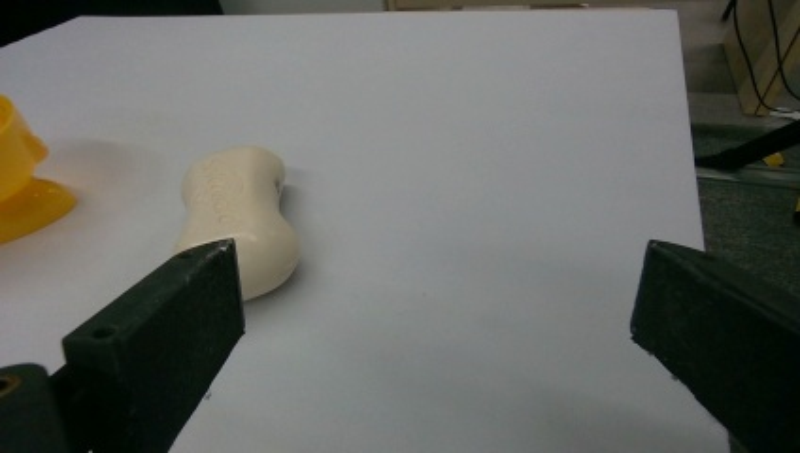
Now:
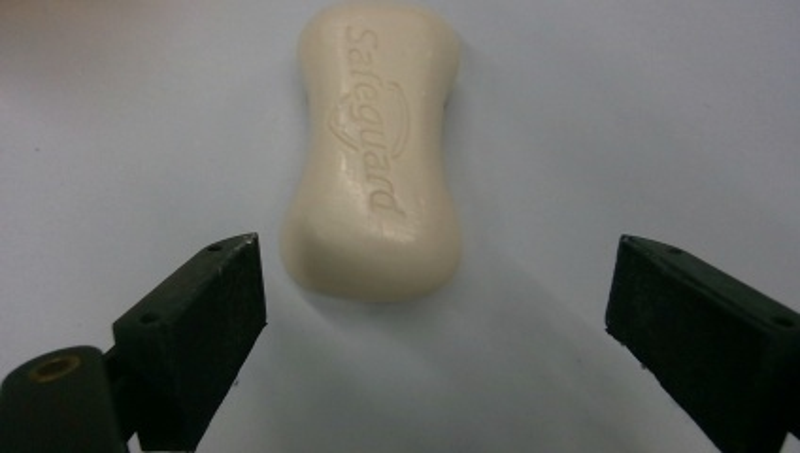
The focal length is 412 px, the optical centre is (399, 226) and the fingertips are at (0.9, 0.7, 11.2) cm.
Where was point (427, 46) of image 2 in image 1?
[252, 154]
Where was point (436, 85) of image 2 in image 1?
[261, 169]
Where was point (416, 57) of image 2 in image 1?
[246, 160]
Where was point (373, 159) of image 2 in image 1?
[220, 204]
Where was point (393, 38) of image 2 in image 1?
[231, 157]
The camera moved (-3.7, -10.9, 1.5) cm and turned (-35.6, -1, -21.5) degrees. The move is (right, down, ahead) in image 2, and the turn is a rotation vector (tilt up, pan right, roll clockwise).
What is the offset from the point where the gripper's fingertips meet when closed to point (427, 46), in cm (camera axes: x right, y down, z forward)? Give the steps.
In image 1: (252, 154)
Lens distortion: small
Corrected for the turn = (252, 154) rotated by (35.6, 1, 21.5) degrees = (311, -270)
Parallax in y = -270 - 46 = -316 px
Pixels from centre = -270 - 226 = -496 px
Depth = (focal length * move down - pixels from centre * move ahead) / parallax = (412 * (-10.9) - (-496) * 1.5) / (-316) = (-4490.8 - (-744)) / (-316) = -3746.8 / (-316) = 11.9 cm
Right of the camera = (x - centre x) * depth / focal length = (427 - 399) * 11.9 / 412 = 0.8 cm
Down from the camera = (y - centre y) * depth / focal length = (46 - 226) * 11.9 / 412 = -5.2 cm
From the fingertips = (right, down, depth) - fingertips = (0.8, -5.2, 11.9) - (0.9, 0.7, 11.2) = (-0.1, -5.9, 0.7) cm
Is that point where the fingertips would close? no
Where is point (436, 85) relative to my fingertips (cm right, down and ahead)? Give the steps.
In image 1: (261, 169)
Lens distortion: small
Corrected for the turn = (261, 169) rotated by (35.6, 1, 21.5) degrees = (318, -233)
Parallax in y = -233 - 85 = -318 px
Pixels from centre = -233 - 226 = -459 px
Depth = (focal length * move down - pixels from centre * move ahead) / parallax = (412 * (-10.9) - (-459) * 1.5) / (-318) = (-4490.8 - (-688.5)) / (-318) = -3802.3 / (-318) = 12.0 cm
Right of the camera = (x - centre x) * depth / focal length = (436 - 399) * 12.0 / 412 = 1.1 cm
Down from the camera = (y - centre y) * depth / focal length = (85 - 226) * 12.0 / 412 = -4.1 cm
From the fingertips = (right, down, depth) - fingertips = (1.1, -4.1, 12.0) - (0.9, 0.7, 11.2) = (0.2, -4.8, 0.8) cm
Is that point where the fingertips would close? no
